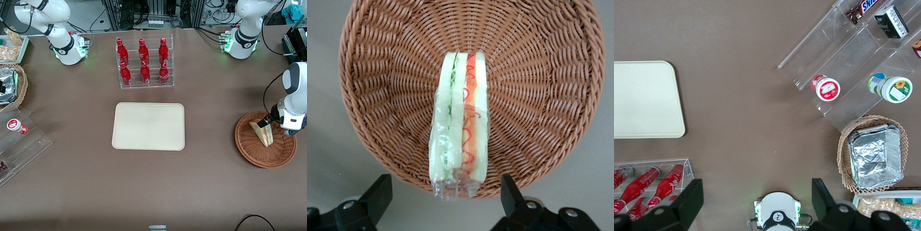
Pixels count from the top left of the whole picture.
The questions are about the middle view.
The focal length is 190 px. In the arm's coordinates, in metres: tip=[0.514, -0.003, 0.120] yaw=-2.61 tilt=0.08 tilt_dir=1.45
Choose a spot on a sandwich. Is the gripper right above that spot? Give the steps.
Sandwich: at (460, 121)
Where the gripper would land: (448, 177)
Gap right in the image ≈ 0.011 m
Gap up in the image ≈ 0.046 m
Image right, in the arm's axes = (cos(yaw), sin(yaw)) = (cos(-2.61), sin(-2.61)) = (-0.862, -0.507)
Image up, in the arm's axes = (-sin(yaw), cos(yaw)) = (0.507, -0.862)
Move = gap right × image right + gap up × image up = 0.011 × (-0.862, -0.507) + 0.046 × (0.507, -0.862) = (0.014, -0.045) m
Goal = tip + move = (0.514, -0.003) + (0.014, -0.045) = (0.528, -0.048) m
Distance to move = √(0.014² + (-0.045)²) = 0.047 m
Lined up (within 0.02 m)? 0.047 ≥ 0.02, so no
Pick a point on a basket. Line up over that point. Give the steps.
Basket: at (379, 72)
Where the gripper would land: (448, 177)
Gap right in the image ≈ -0.098 m
Gap up in the image ≈ 0.092 m
Image right, in the arm's axes = (cos(yaw), sin(yaw)) = (cos(-2.61), sin(-2.61)) = (-0.862, -0.507)
Image up, in the arm's axes = (-sin(yaw), cos(yaw)) = (0.507, -0.862)
Move = gap right × image right + gap up × image up = -0.098 × (-0.862, -0.507) + 0.092 × (0.507, -0.862) = (0.131, -0.030) m
Goal = tip + move = (0.514, -0.003) + (0.131, -0.030) = (0.645, -0.033) m
Distance to move = √(0.131² + (-0.030)²) = 0.134 m
Lined up before the move (within 0.02 m)? 0.134 ≥ 0.02, so no
